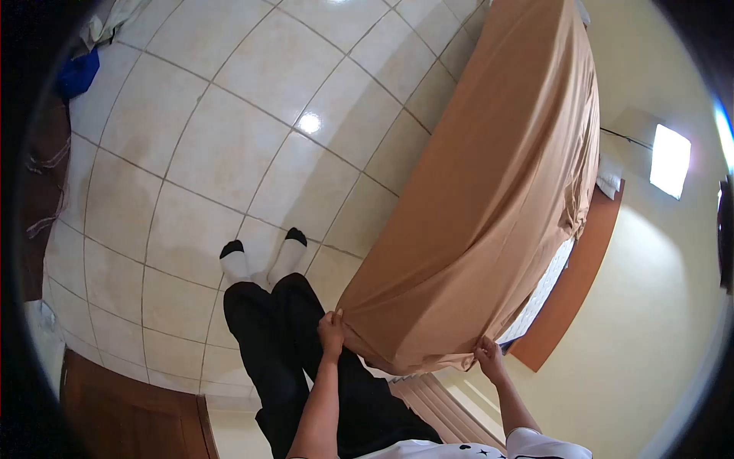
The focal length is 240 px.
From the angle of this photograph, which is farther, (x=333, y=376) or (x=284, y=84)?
(x=284, y=84)

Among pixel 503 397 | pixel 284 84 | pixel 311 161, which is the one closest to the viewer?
pixel 503 397

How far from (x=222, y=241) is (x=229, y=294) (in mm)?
170

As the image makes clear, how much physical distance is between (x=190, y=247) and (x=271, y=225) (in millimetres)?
294

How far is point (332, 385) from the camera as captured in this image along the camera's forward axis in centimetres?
37.6

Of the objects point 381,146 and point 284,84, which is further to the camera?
point 381,146

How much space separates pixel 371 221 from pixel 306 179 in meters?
0.347

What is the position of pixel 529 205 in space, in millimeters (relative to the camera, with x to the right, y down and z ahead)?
(327, -63, 428)

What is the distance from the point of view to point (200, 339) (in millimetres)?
678

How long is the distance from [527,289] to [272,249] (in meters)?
0.888

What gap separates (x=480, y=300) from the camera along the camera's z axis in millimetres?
448

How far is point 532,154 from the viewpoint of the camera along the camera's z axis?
1.298ft

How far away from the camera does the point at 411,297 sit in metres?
0.440

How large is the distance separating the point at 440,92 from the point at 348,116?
437 mm

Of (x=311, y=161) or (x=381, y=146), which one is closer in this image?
(x=311, y=161)

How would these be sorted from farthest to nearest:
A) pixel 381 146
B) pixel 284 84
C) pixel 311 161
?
pixel 381 146, pixel 311 161, pixel 284 84

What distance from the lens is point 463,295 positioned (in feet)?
1.421

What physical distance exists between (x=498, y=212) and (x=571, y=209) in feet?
2.400

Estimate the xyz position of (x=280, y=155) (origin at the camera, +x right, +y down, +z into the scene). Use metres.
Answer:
(-0.287, -0.235, 0.636)

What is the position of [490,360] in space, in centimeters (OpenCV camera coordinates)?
(24.7, 27.2, 41.4)

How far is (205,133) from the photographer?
1.651 ft

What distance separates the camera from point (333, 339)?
0.469 meters

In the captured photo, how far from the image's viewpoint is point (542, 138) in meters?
0.391
